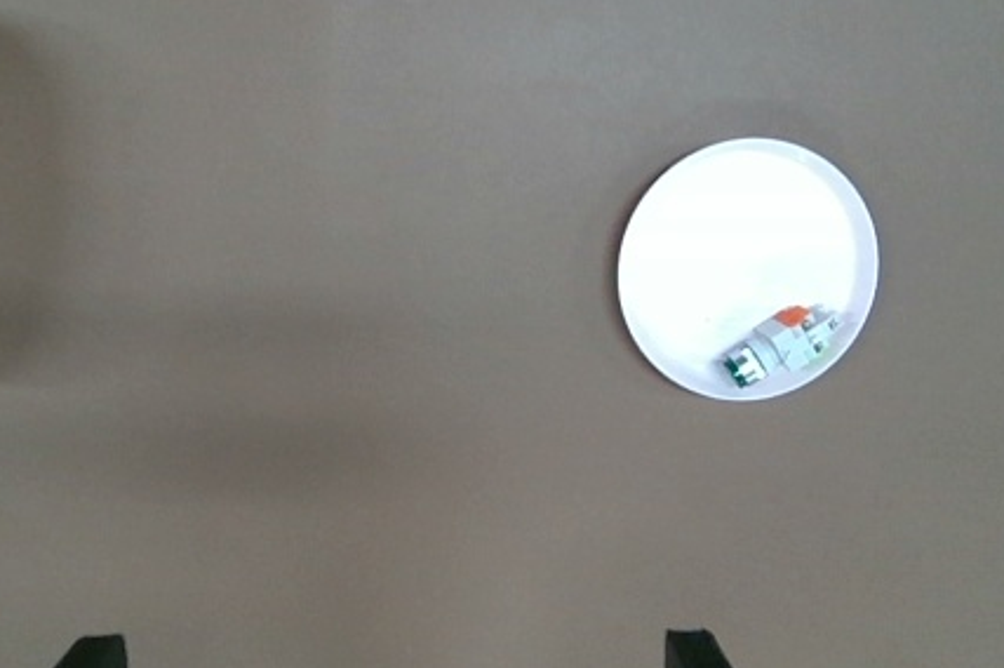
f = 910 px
how wide the white plate is? Roughly is fine. Write numbers in words.

Nineteen centimetres

At what distance from the camera does the white plate appear? Roughly is fine. Write numbers in words.

Sixty-five centimetres

